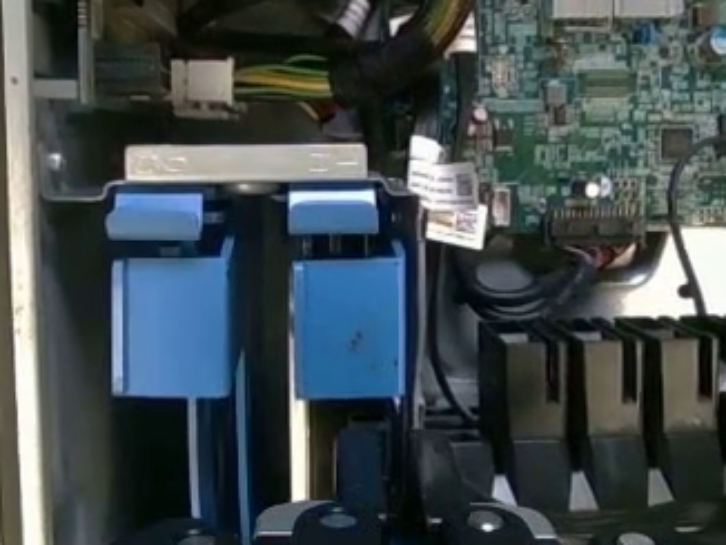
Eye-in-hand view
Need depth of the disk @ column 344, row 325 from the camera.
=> 16.6 cm
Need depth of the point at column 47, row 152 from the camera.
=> 15.6 cm
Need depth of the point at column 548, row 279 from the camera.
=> 31.0 cm
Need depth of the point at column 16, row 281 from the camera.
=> 14.6 cm
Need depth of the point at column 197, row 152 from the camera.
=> 16.0 cm
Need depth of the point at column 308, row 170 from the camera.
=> 16.1 cm
